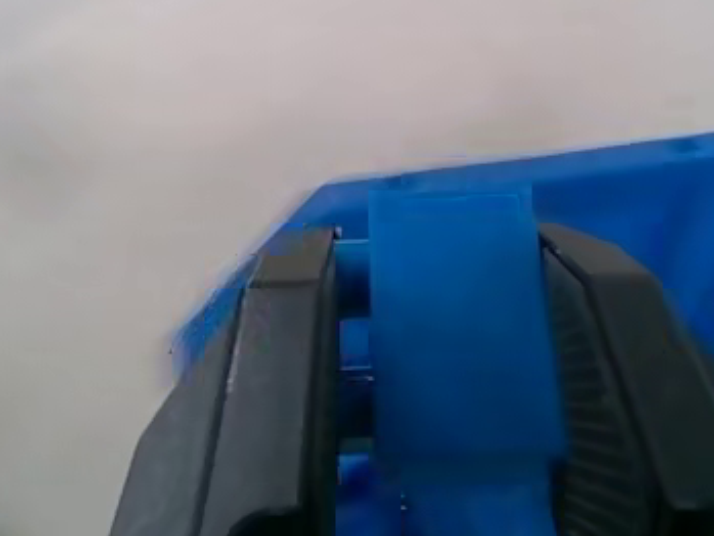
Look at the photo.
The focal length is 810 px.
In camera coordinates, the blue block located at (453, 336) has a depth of 83 mm.
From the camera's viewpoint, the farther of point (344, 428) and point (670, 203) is point (670, 203).
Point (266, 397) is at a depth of 66 mm.
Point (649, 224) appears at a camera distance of 223 mm.
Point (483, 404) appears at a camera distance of 81 mm.
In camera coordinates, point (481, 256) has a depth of 87 mm.
